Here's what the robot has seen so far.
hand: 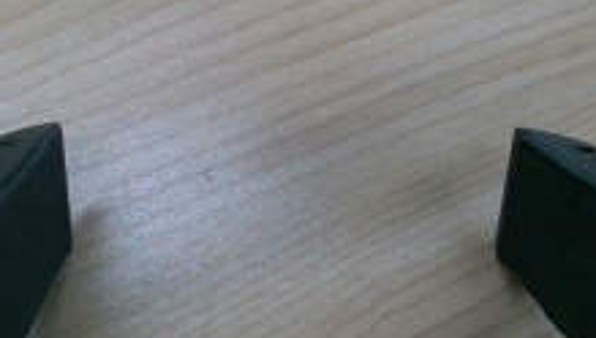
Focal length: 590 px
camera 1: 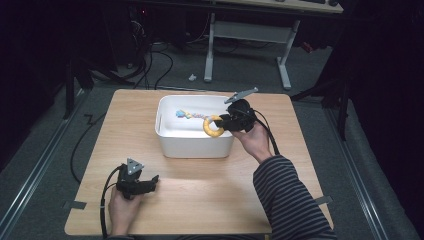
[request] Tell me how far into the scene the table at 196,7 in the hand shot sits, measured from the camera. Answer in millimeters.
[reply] 133 mm
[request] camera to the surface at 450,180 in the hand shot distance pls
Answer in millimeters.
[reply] 124 mm
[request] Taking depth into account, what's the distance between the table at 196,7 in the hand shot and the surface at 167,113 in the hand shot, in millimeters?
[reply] 28 mm
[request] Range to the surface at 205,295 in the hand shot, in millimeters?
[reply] 109 mm
